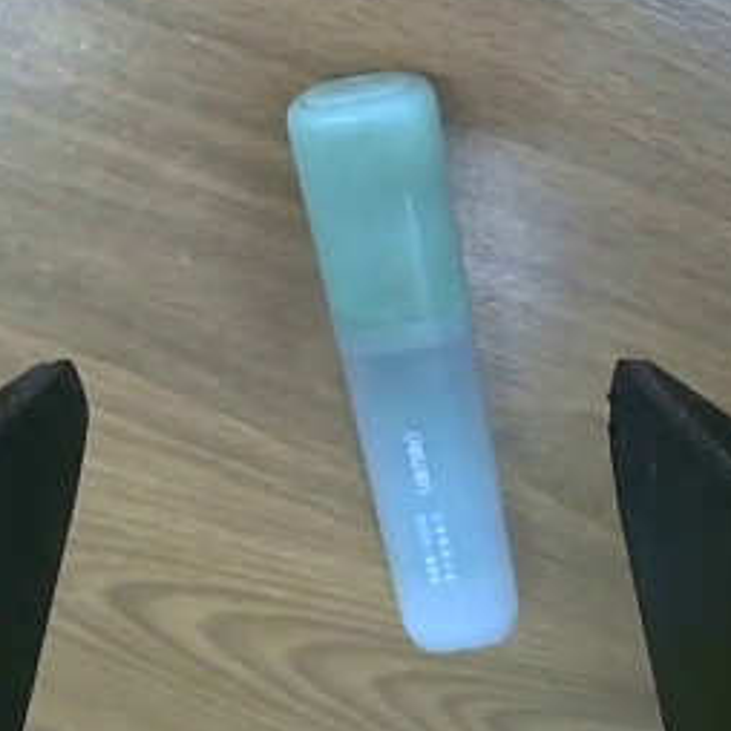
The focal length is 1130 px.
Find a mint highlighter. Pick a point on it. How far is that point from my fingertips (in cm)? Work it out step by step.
Where the fingertips would meet: pixel (341, 388), depth: about 14.9 cm
Mint highlighter: pixel (369, 130), depth: about 17.4 cm
Ahead = object depth - fingertip depth = 17.4 - 14.9 = 2.5 cm
Right of the fingertips: about 0.3 cm
Down from the fingertips: about -3.6 cm
Straight-line distance = sqrt(ahead^2 + right^2 + down^2) = sqrt(2.5^2 + 0.3^2 + (-3.6)^2) = 4.4 cm
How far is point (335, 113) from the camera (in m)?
0.17
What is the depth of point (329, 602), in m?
0.23
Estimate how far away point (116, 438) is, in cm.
21.7
